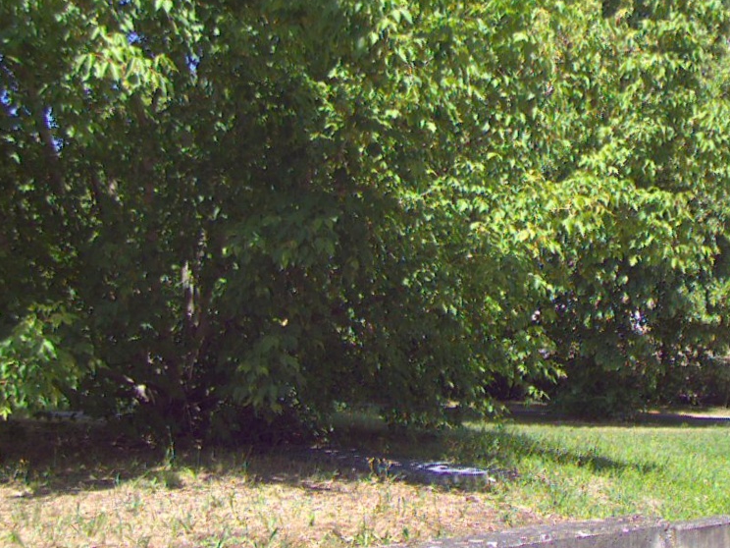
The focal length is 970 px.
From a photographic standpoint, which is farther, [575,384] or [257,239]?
[575,384]

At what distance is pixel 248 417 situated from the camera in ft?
24.9

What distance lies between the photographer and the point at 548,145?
25.8 feet

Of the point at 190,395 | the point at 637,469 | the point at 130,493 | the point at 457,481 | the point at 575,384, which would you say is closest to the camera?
the point at 130,493

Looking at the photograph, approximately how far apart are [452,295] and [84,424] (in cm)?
330

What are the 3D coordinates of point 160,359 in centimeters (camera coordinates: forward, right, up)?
(753, -162, -65)

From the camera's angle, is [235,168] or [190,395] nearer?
[235,168]

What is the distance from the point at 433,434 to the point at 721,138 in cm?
331

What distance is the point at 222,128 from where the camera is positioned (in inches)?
262

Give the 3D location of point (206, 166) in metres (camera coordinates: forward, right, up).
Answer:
(7.11, -1.17, 0.75)

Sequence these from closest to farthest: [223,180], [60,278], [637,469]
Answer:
[223,180], [637,469], [60,278]

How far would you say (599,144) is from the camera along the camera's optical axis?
7742 mm

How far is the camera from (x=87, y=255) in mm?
5920

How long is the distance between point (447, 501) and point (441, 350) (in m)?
4.46

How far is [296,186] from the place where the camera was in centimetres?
630

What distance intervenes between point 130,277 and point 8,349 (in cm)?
107

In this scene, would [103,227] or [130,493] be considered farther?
[103,227]

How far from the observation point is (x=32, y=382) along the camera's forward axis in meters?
5.05

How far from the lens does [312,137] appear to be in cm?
600

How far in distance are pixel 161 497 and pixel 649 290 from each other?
657 inches

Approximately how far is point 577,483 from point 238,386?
2.32 meters

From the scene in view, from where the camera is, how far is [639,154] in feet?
24.0

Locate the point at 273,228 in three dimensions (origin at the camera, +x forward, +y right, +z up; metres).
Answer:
(5.54, -0.53, 0.25)
